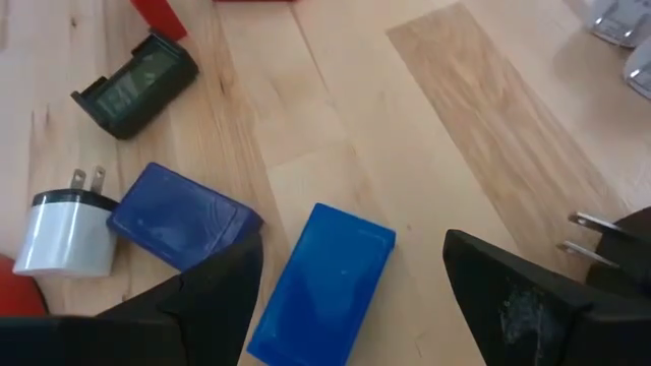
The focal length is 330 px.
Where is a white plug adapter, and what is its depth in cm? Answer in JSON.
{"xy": [63, 232], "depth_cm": 13.4}
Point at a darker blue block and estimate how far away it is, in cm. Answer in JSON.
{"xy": [181, 217], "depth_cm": 14.1}
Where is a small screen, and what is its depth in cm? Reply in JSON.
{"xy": [137, 85], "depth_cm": 18.2}
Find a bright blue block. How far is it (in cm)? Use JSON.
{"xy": [323, 285], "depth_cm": 12.0}
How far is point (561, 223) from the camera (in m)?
0.131
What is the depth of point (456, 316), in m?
0.124
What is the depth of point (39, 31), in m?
0.238
